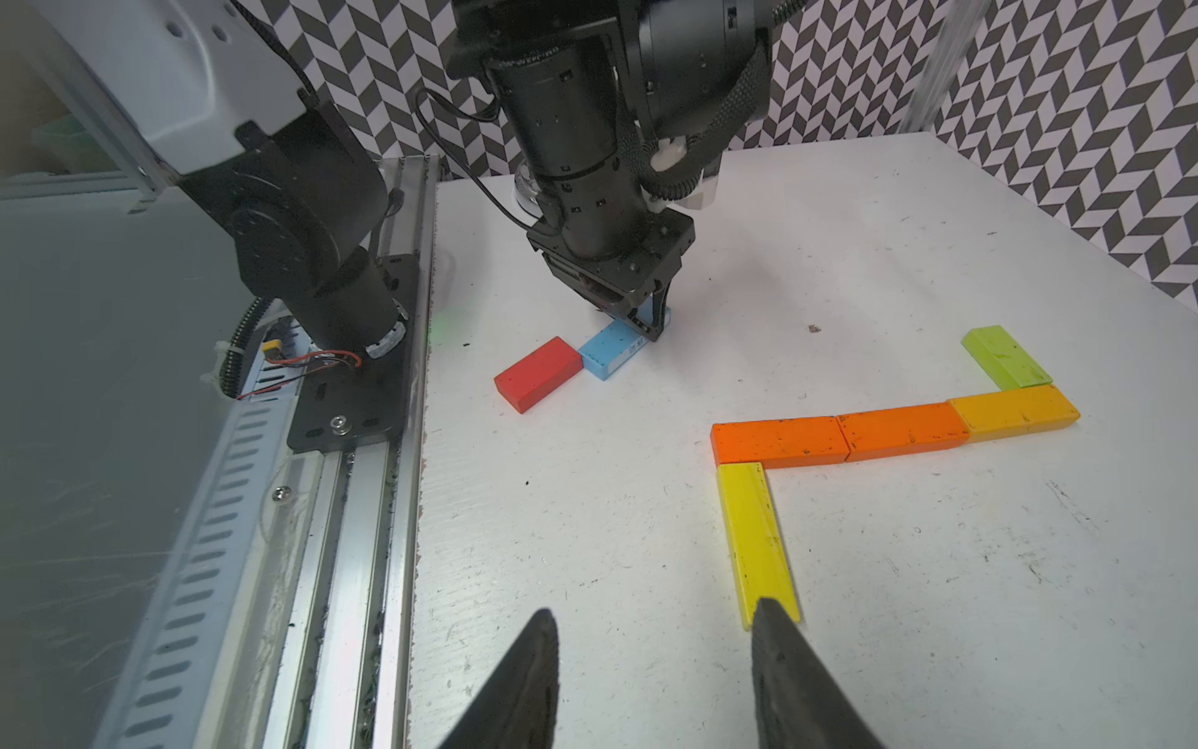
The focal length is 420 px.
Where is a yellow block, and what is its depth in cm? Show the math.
Pixel: (756, 538)
Endpoints: (729, 550), (782, 540)
Apparent span = sqrt((782 - 729)^2 + (550 - 540)^2) = 54 px
Real span: about 3.1 cm
Distance from the camera = focal length * real span / apparent span = 420 * 3.1 / 54 = 24.1 cm
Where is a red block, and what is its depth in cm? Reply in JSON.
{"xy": [538, 382], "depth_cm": 31.1}
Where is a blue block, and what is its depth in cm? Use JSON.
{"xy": [609, 351], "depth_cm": 33.4}
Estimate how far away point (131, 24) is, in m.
0.173
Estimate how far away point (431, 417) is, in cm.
30.4
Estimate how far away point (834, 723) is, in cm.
6.2
